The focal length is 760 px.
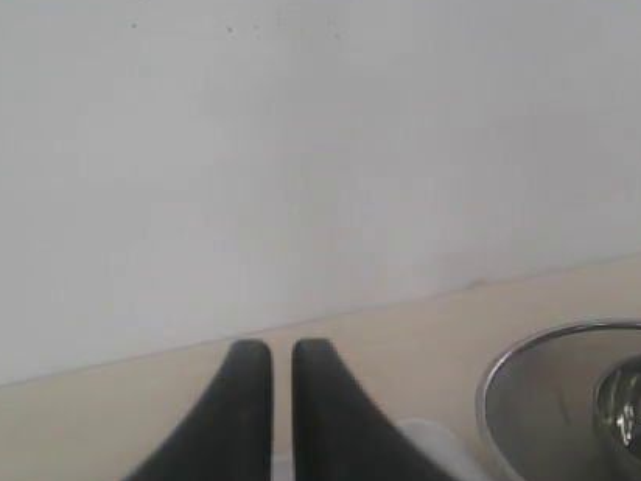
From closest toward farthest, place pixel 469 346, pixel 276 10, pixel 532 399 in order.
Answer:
pixel 532 399 < pixel 276 10 < pixel 469 346

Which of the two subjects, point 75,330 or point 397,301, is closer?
point 75,330

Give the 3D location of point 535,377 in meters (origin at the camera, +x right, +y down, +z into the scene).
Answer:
(0.138, 0.087, 0.504)

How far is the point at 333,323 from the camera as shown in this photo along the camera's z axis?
68.0cm

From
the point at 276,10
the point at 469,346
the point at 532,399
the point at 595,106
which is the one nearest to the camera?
the point at 532,399

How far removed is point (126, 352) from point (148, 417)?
8.6cm

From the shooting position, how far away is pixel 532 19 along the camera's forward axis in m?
0.64

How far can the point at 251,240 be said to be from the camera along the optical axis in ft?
2.09

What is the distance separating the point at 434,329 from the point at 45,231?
1.074ft

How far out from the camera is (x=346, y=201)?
0.65 m

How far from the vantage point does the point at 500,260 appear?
73.0cm

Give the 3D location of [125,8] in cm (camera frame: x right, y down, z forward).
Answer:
(-13.9, -16.5, 53.8)

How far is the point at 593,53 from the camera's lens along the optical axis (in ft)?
2.22

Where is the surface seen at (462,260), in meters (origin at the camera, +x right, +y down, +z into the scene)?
(0.131, 0.018, 0.715)

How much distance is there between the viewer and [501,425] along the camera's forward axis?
45.4 cm

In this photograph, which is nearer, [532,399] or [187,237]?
[532,399]

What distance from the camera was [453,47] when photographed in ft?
2.07

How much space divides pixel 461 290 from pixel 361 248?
114 mm

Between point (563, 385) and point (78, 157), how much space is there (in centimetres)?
37.7

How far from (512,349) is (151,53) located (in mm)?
326

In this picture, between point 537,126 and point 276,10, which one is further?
point 537,126

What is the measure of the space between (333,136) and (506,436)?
0.921 feet

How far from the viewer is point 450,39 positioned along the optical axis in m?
0.63
